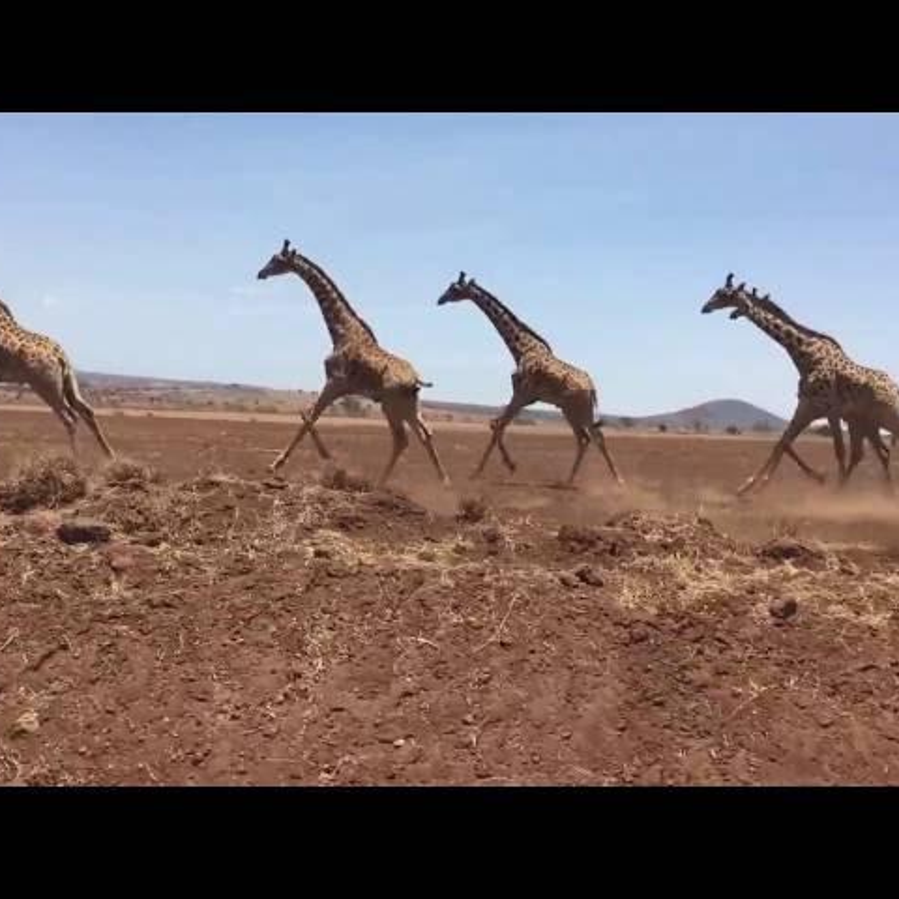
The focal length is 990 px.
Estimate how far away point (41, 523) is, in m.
10.312
